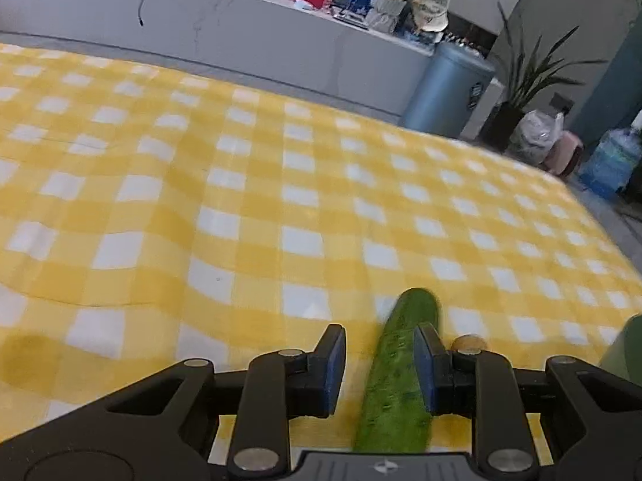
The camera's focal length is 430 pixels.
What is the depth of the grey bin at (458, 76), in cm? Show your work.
Physical size ~ 23.0 cm
Opposite edges: (420, 80), (474, 106)
Apparent size = sqrt((474 - 420)**2 + (106 - 80)**2) = 60 px
Depth = focal length * physical size / apparent size = 430 * 23.0 / 60 = 164.8 cm
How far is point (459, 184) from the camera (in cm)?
49.6
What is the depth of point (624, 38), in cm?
202.0
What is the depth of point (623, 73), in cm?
216.7
